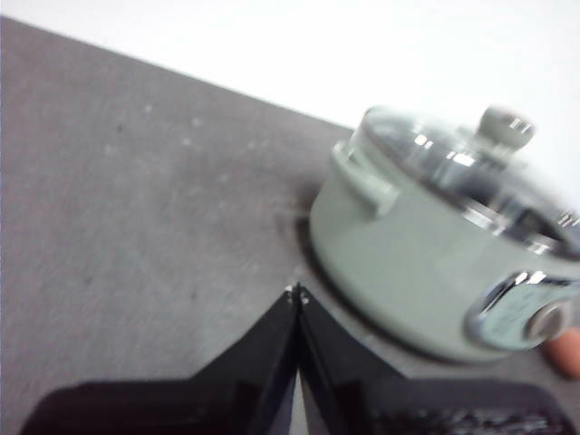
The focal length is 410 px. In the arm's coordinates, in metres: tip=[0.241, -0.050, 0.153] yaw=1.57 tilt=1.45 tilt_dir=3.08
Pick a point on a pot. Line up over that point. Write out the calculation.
Pot: at (408, 263)
Where the gripper would land: below the image
Gap right in the image ≈ 0.117 m
Gap up in the image ≈ 0.159 m
Image right, in the arm's axes = (cos(yaw), sin(yaw)) = (cos(1.57), sin(1.57)) = (0.001, 1.000)
Image up, in the arm's axes = (-sin(yaw), cos(yaw)) = (-1.000, 0.001)
Move = gap right * image right + gap up * image up = 0.117 * (0.001, 1.000) + 0.159 * (-1.000, 0.001) = (-0.159, 0.117) m
New position = tip + move = (0.241, -0.050) + (-0.159, 0.117) = (0.082, 0.067) m
Distance to move = sqrt((-0.159)^2 + 0.117^2) = 0.197 m
Already lined up (within 0.02 m)? 0.197 >= 0.02, so no
